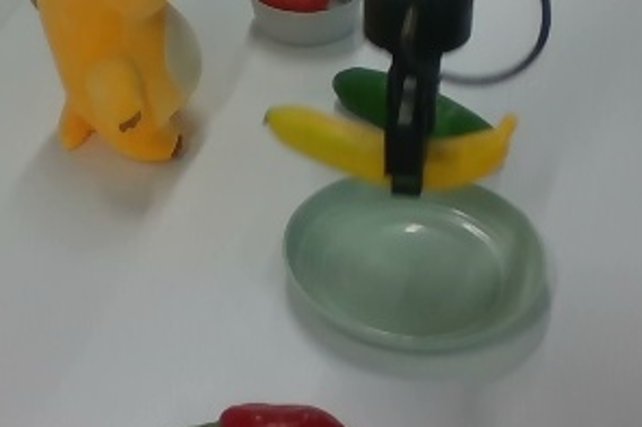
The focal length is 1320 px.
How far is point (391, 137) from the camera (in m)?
0.908
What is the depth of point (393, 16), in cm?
88.4
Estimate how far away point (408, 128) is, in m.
0.895
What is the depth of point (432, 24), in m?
0.879
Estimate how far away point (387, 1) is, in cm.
88.2
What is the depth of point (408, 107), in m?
0.891
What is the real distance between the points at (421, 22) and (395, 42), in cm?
2.3
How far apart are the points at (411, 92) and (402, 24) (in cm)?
4.8
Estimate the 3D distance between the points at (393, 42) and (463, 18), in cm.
4.8
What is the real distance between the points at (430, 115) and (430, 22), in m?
0.081
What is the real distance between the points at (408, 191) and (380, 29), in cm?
13.7
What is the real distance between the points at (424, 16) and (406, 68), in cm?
4.1
